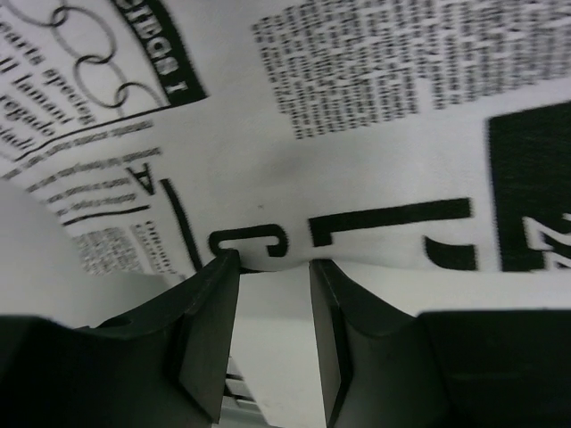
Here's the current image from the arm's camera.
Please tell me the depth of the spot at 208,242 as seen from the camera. Approximately 15.4cm
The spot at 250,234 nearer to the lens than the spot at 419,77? No
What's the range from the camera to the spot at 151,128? Approximately 13.0cm
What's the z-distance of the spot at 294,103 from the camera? Approximately 10.9cm
